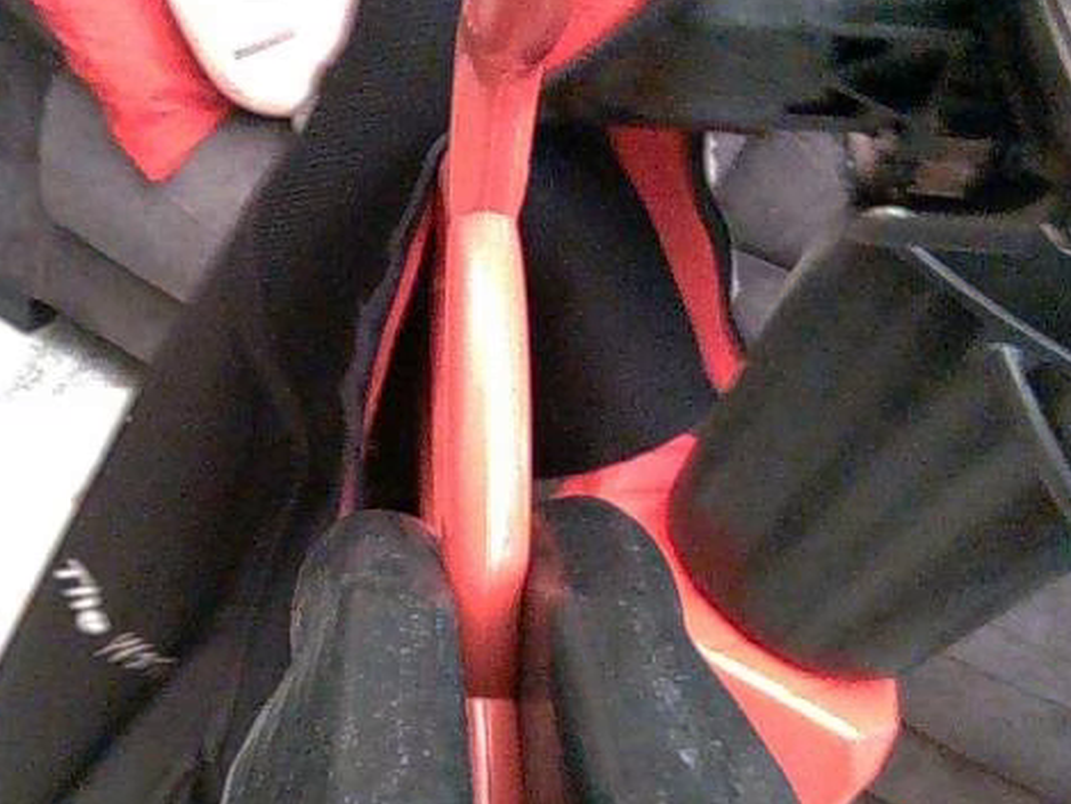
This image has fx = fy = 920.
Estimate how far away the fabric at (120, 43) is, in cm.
87.0
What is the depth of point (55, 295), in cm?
109.2
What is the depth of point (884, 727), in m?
0.708
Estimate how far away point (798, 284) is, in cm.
65.0
